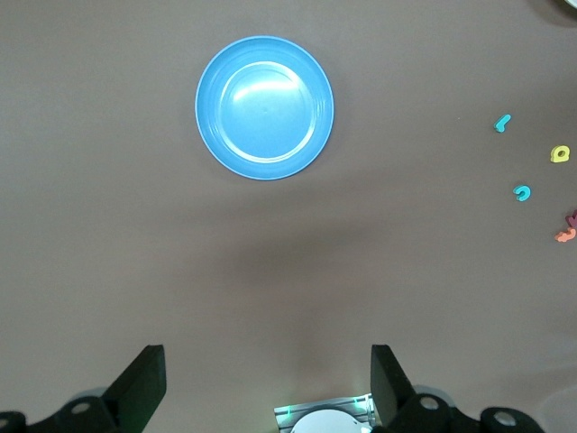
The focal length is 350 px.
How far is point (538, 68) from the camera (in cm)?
51.3
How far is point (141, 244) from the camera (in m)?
0.577
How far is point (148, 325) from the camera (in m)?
0.621
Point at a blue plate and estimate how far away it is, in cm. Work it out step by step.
Location: (265, 105)
Opposite edges: (264, 36), (264, 179)
Size in the image = 179 - 36 = 143 px
True size: about 19.7 cm
Distance = focal length * true size / size in the image = 350 * 19.7 / 143 = 48.2 cm
